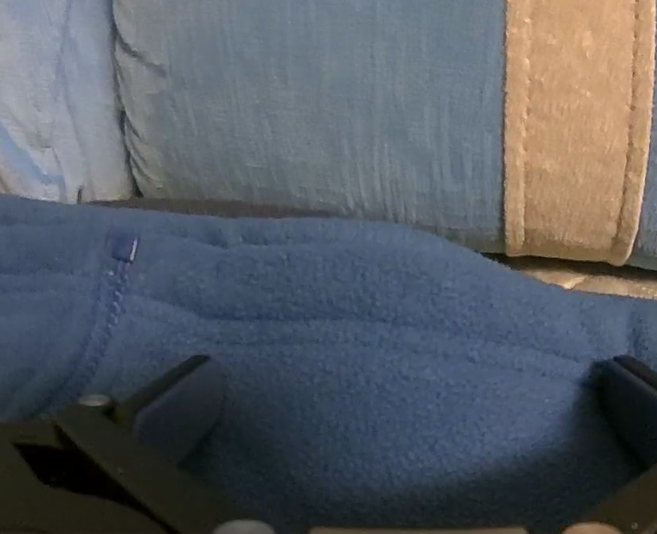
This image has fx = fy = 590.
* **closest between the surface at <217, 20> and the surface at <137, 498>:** The surface at <137, 498>
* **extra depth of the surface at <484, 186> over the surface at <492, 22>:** 2.6 cm
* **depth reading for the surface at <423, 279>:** 14.4 cm
